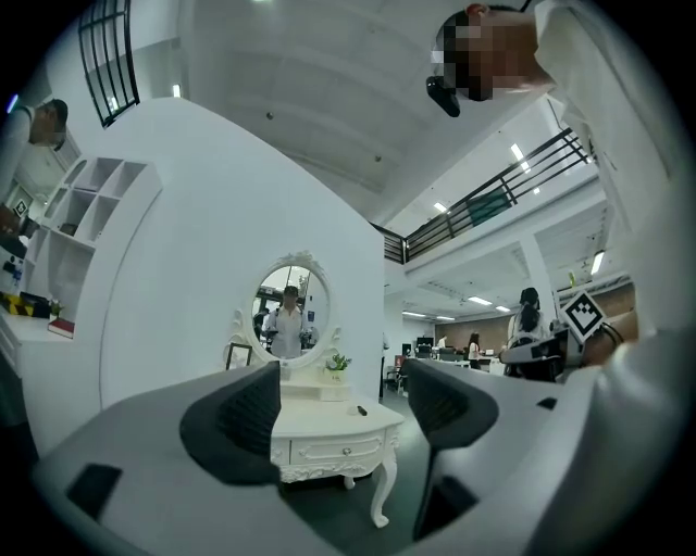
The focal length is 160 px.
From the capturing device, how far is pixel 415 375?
0.08 metres

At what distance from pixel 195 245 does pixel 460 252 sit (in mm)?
3508

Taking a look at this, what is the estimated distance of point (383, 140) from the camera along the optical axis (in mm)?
3559

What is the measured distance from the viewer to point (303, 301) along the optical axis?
3.414ft

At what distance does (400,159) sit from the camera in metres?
3.93

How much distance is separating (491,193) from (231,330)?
14.119 feet

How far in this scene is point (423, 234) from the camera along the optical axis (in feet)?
12.28

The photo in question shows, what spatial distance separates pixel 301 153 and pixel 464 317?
315.08 inches

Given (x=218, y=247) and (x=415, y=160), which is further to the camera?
(x=415, y=160)

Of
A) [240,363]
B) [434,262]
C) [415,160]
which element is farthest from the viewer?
[415,160]

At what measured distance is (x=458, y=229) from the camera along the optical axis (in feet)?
9.41

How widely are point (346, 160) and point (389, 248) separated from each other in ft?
9.61

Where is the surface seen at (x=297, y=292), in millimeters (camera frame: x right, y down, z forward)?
(-321, 93, 1038)

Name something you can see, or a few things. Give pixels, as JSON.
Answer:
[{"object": "distant vanity", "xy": [325, 447]}]

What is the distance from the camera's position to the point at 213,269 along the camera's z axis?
816 millimetres

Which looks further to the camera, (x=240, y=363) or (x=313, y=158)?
(x=313, y=158)

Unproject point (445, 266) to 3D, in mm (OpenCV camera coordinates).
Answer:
(1884, -226, 2853)

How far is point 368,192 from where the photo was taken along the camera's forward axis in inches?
197.86
